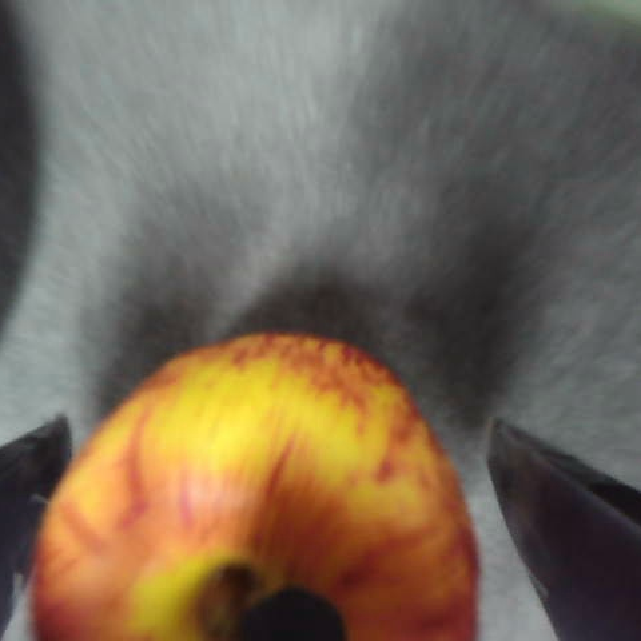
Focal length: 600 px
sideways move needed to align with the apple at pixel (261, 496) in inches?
left: 0.1 inches

